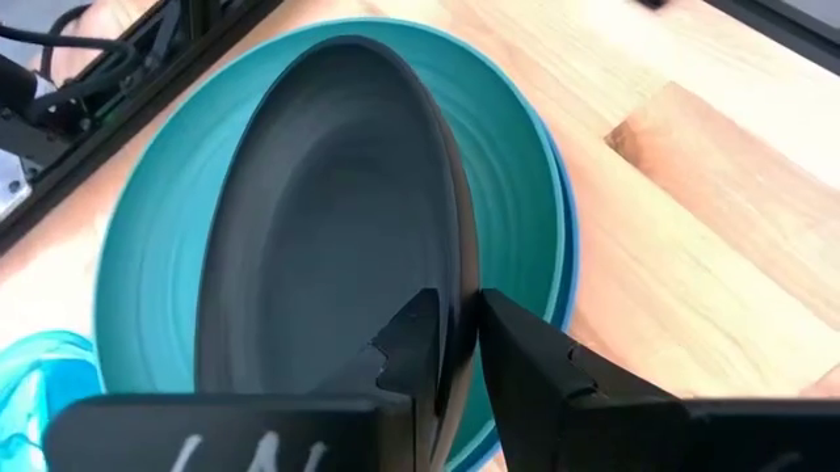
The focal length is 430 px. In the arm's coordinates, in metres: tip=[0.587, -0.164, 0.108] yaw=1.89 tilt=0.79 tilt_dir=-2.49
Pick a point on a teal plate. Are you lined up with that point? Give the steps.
Teal plate: pixel (155, 241)
Going straight down, the gripper lands at: (462, 314)
Error right in the image ≈ -0.203 m
Error up in the image ≈ 0.072 m
Image right, in the arm's axes = (cos(yaw), sin(yaw)) = (cos(1.89), sin(1.89)) = (-0.314, 0.949)
Image up, in the arm's axes = (-sin(yaw), cos(yaw)) = (-0.949, -0.314)
Move = error right × image right + error up × image up = -0.203 × (-0.314, 0.949) + 0.072 × (-0.949, -0.314) = (-0.005, -0.215) m
Target = tip + move = (0.587, -0.164) + (-0.005, -0.215) = (0.582, -0.379) m
Distance to move = √((-0.005)² + (-0.215)²) = 0.215 m
Lined up (within 0.02 m)? 0.215 ≥ 0.02, so no
